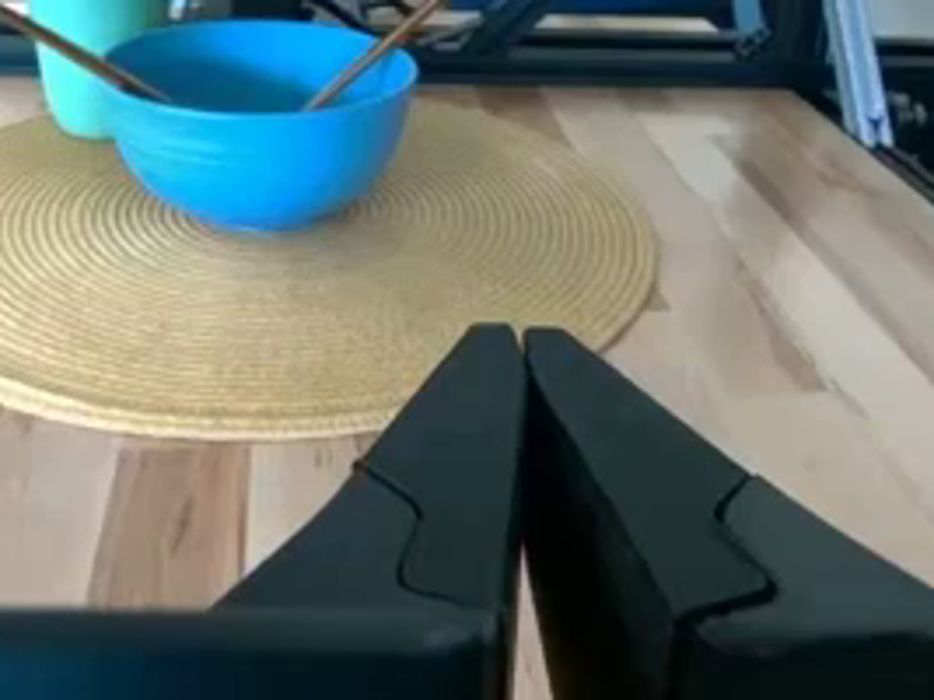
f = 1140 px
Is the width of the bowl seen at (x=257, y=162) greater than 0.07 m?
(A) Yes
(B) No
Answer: A
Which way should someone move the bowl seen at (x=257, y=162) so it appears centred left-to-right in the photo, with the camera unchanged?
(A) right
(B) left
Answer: A
